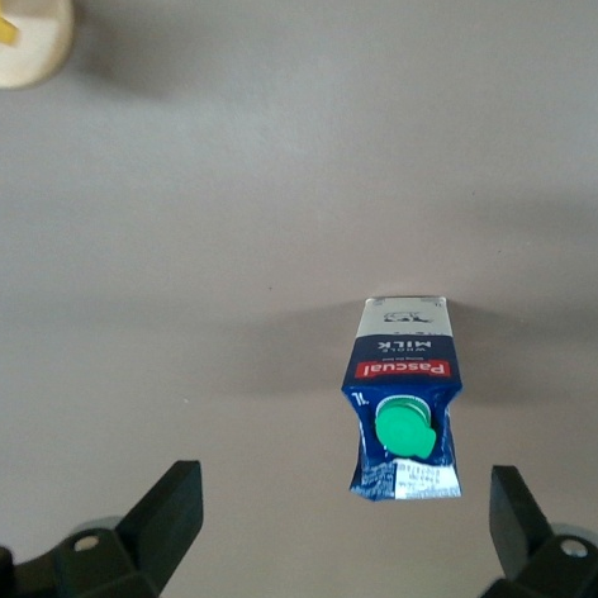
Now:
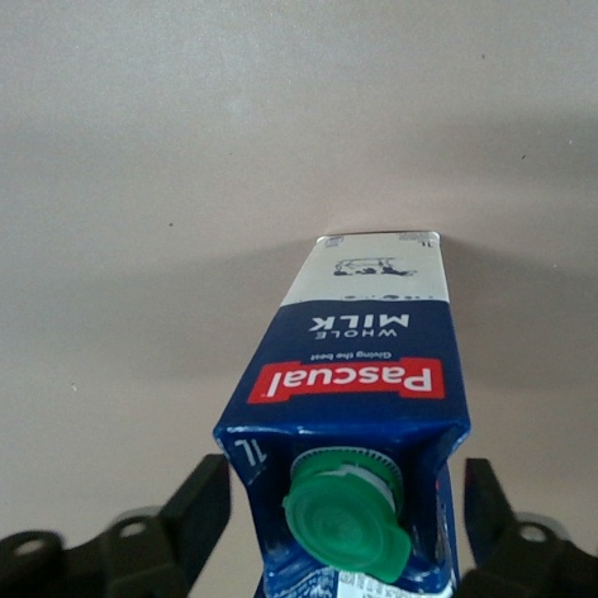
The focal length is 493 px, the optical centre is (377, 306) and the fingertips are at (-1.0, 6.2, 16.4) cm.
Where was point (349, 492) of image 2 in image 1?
[406, 414]
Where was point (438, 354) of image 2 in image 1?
[447, 359]
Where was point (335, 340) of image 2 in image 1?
[393, 352]
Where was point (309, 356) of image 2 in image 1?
[381, 359]
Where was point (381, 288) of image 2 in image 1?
[414, 328]
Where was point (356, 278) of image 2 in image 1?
[398, 323]
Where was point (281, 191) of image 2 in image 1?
[344, 269]
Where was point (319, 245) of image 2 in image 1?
[369, 304]
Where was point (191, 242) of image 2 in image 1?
[283, 300]
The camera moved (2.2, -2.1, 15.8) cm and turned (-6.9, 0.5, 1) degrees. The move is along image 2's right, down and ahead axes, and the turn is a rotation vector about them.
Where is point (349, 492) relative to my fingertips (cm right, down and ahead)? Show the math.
Same point in image 1: (406, 414)
Lens distortion: small
Corrected for the turn = (406, 414) rotated by (6.9, -0.5, -1) degrees = (403, 353)
Disparity in y = 353 - 492 = -139 px
Pixels from centre = 353 - 306 = 47 px
Depth = (focal length * move down - pixels from centre * move ahead) / disparity = (493 * (-2.1) - 47 * 15.8) / (-139) = (-1035.3 - 742.6) / (-139) = -1777.9 / (-139) = 12.8 cm
Right of the camera = (x - centre x) * depth / focal length = (349 - 377) * 12.8 / 493 = -0.7 cm
Down from the camera = (y - centre y) * depth / focal length = (492 - 306) * 12.8 / 493 = 4.8 cm
Offset = (right, down, depth) - fingertips = (-0.7, 4.8, 12.8) - (-1.0, 6.2, 16.4) = (0.3, -1.4, -3.6) cm
Between the fingers? maybe
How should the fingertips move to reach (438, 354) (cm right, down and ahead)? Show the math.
Same point in image 1: (447, 359)
Lens distortion: small
Corrected for the turn = (447, 359) rotated by (6.9, -0.5, -1) degrees = (443, 298)
Disparity in y = 298 - 354 = -56 px
Pixels from centre = 298 - 306 = -8 px
Depth = (focal length * move down - pixels from centre * move ahead) / disparity = (493 * (-2.1) - (-8) * 15.8) / (-56) = (-1035.3 - (-126.4)) / (-56) = -908.9 / (-56) = 16.2 cm
Right of the camera = (x - centre x) * depth / focal length = (438 - 377) * 16.2 / 493 = 2.0 cm
Down from the camera = (y - centre y) * depth / focal length = (354 - 306) * 16.2 / 493 = 1.6 cm
Offset = (right, down, depth) - fingertips = (2.0, 1.6, 16.2) - (-1.0, 6.2, 16.4) = (3.0, -4.6, -0.2) cm
Between the fingers? no
